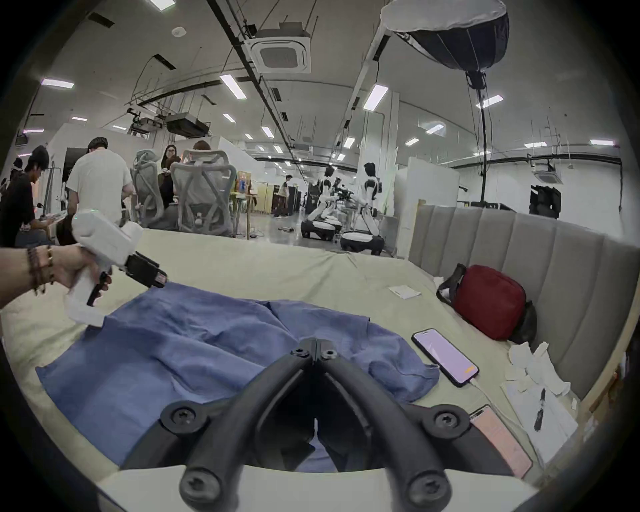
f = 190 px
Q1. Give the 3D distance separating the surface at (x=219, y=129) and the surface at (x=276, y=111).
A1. ~234 cm.

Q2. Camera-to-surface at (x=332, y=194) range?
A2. ~365 cm.

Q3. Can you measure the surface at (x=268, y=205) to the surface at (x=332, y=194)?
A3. ~371 cm.

